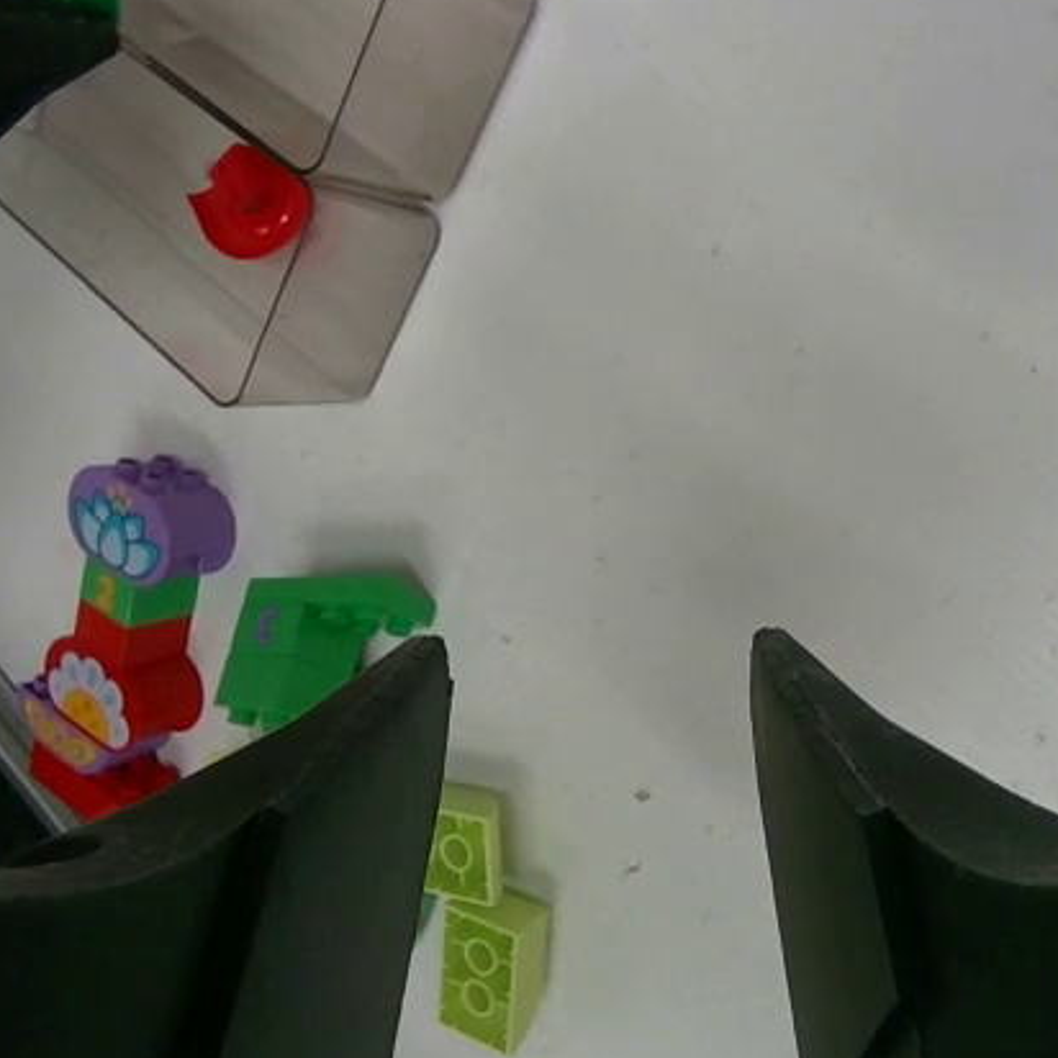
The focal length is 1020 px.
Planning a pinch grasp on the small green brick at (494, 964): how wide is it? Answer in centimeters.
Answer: 3.6 cm
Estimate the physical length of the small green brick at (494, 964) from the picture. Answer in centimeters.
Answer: 5.1 cm
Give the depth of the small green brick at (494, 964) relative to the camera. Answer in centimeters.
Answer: 34.2 cm
